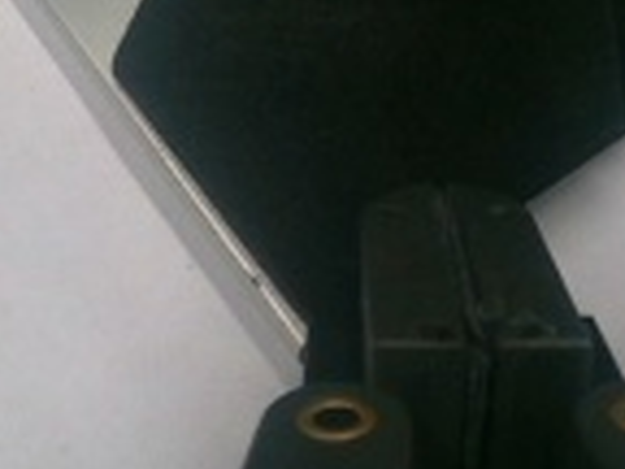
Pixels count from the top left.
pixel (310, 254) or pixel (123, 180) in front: pixel (310, 254)
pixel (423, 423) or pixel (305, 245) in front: pixel (423, 423)
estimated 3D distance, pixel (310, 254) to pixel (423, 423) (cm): 2.9
